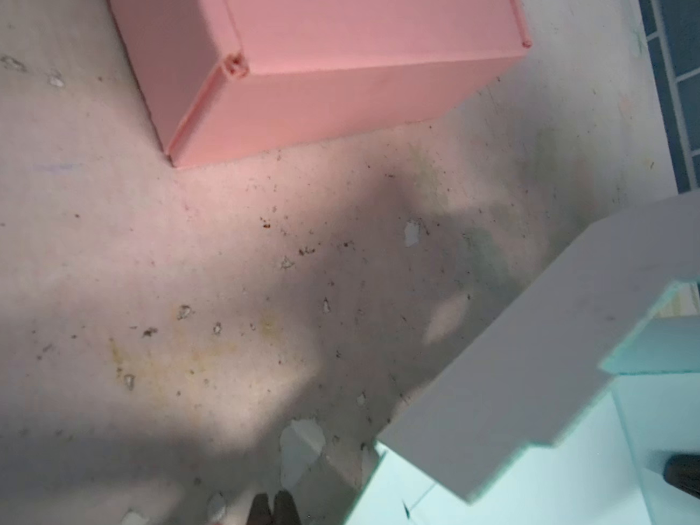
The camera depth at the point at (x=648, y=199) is 18.3 inches.
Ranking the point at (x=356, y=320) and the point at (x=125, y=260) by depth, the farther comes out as the point at (x=356, y=320).
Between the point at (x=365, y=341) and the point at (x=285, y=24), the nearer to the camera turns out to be the point at (x=285, y=24).
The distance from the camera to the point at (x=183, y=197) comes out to 4.0 inches.
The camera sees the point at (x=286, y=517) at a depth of 3.0 inches.
